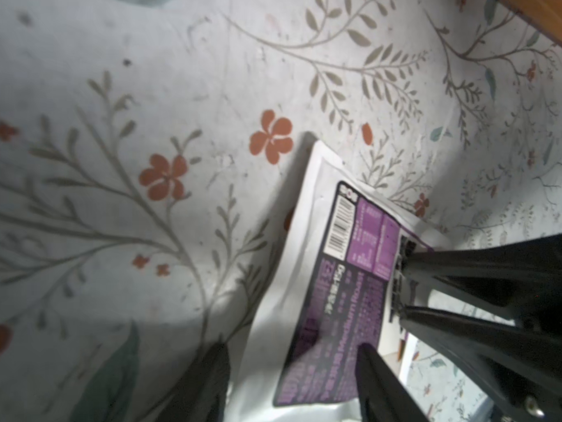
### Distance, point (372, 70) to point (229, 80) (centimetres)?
Approximately 6.4 cm.

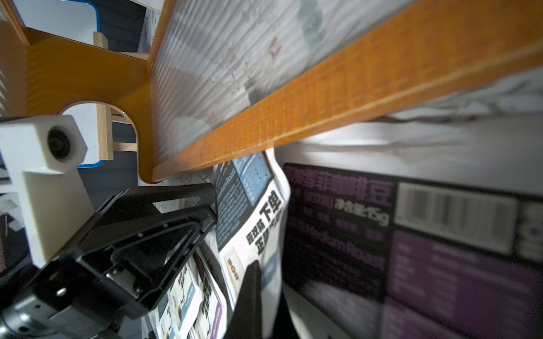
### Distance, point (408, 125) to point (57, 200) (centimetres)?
Approximately 18.5 cm.

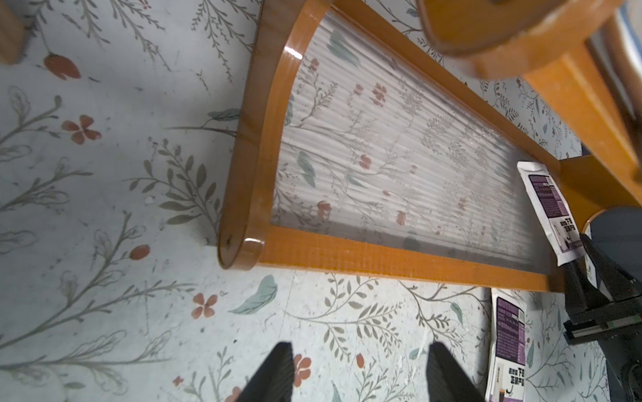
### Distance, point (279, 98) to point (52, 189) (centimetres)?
Approximately 9.9 cm.

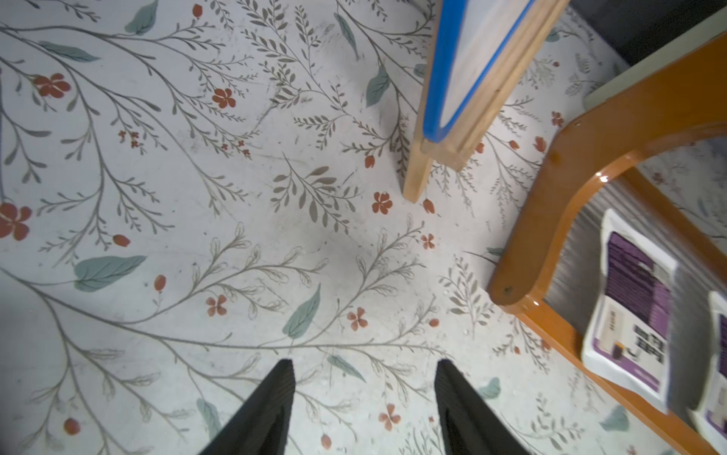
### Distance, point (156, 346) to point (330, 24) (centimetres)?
Approximately 24.2 cm.

